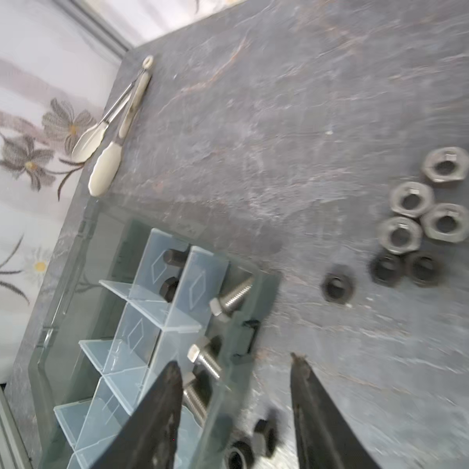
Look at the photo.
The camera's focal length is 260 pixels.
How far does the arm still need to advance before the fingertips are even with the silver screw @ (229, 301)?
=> Something like 12.6 centimeters.
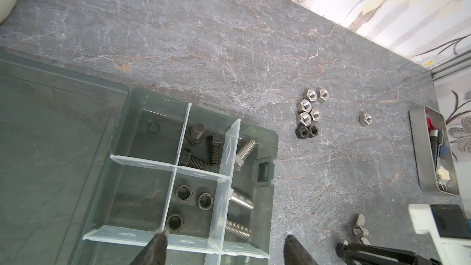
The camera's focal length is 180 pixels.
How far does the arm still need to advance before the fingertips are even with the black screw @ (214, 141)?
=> Something like 15.6 centimeters.
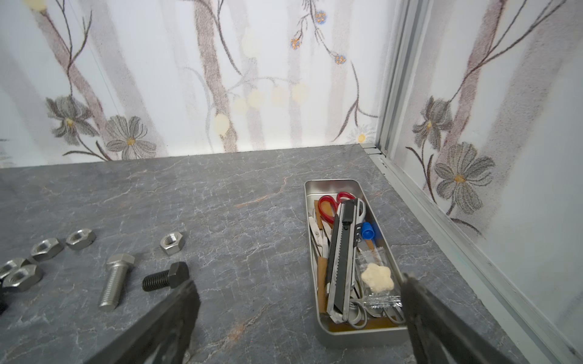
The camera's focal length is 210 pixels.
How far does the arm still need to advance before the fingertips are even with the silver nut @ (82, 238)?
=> Something like 14.2 centimeters.
